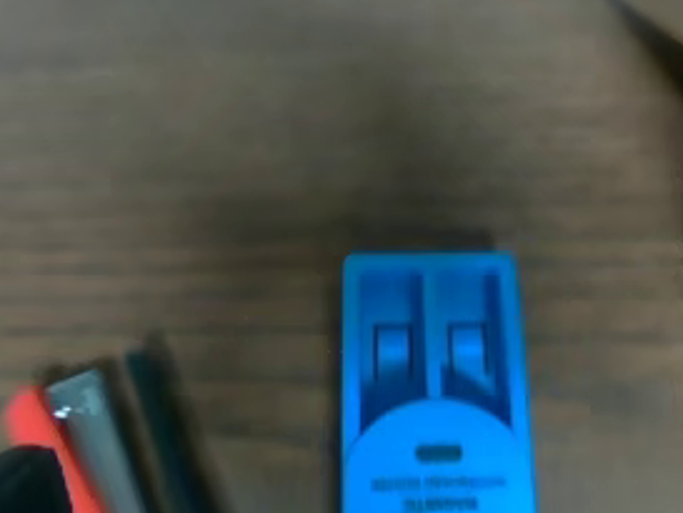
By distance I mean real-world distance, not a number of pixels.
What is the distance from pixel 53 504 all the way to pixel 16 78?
23.2 cm

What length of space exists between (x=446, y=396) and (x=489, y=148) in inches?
3.70

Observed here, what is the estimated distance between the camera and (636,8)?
0.271 meters

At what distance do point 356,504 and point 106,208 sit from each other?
13.0 centimetres

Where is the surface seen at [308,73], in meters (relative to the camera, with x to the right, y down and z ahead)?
(-0.011, -0.066, 0.293)

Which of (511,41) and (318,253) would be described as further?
(511,41)

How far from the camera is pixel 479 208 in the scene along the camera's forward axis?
0.272 m

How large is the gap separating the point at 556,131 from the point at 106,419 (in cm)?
17.2

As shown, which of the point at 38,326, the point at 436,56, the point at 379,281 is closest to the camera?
the point at 379,281

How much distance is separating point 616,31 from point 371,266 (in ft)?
0.447

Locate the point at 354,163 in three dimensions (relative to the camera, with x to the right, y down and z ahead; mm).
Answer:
(5, -32, 280)

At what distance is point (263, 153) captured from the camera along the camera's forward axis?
0.928ft

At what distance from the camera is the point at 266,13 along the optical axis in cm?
30.2

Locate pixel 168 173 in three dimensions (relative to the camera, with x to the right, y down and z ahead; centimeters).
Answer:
(-5.7, -2.8, 28.2)

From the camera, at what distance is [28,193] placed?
0.282 metres

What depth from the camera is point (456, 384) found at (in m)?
0.232

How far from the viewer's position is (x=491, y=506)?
21.6 centimetres

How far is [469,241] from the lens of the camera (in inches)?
10.58

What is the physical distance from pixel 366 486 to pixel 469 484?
0.027m

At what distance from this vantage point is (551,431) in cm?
24.7

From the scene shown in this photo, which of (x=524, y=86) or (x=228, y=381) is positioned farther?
(x=524, y=86)

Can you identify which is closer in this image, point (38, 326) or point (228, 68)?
point (38, 326)

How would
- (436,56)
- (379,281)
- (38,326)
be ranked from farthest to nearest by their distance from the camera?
(436,56)
(38,326)
(379,281)
